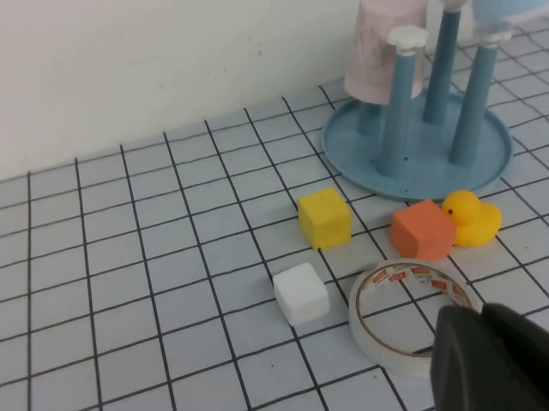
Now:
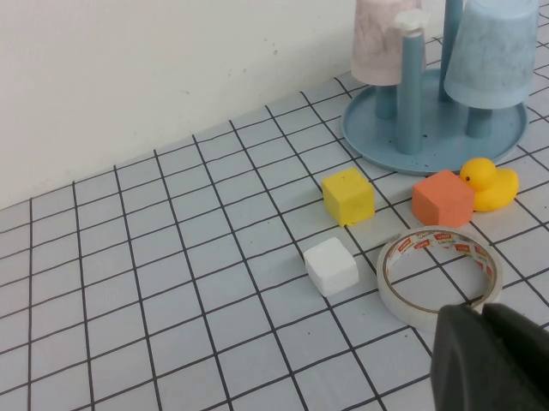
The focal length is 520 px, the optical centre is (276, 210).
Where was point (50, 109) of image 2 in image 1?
[9, 92]
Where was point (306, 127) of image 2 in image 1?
[285, 136]
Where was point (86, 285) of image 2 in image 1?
[33, 291]
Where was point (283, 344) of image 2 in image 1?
[243, 376]
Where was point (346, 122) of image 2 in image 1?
[326, 135]
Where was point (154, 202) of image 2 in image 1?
[116, 204]
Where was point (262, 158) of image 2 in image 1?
[236, 166]
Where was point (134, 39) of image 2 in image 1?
[108, 26]
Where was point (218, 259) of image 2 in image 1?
[180, 274]
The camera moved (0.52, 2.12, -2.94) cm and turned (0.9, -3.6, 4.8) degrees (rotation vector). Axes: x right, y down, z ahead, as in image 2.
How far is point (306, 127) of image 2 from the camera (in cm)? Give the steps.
Match in image 1: (285, 136)
Lens distortion: small
Corrected for the turn = (285, 136) rotated by (-0.9, 3.6, -4.8) degrees = (312, 142)
Parallax in y = 142 - 127 = 15 px
Pixels from centre = 142 - 210 = -68 px
Depth = (focal length × move down - pixels from centre × move ahead) / parallax = (520 × 2.12 - (-68) × (-2.94)) / 15 = (1102.4 - 199.92) / 15 = 902.48 / 15 = 60.2 cm
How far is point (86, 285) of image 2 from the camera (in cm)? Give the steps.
Match in image 1: (33, 291)
Lens distortion: small
Corrected for the turn = (33, 291) rotated by (-0.9, 3.6, -4.8) degrees = (79, 315)
Parallax in y = 315 - 285 = 30 px
Pixels from centre = 315 - 210 = 105 px
Depth = (focal length × move down - pixels from centre × move ahead) / parallax = (520 × 2.12 - 105 × (-2.94)) / 30 = (1102.4 - (-308.7)) / 30 = 1411.1 / 30 = 47.0 cm
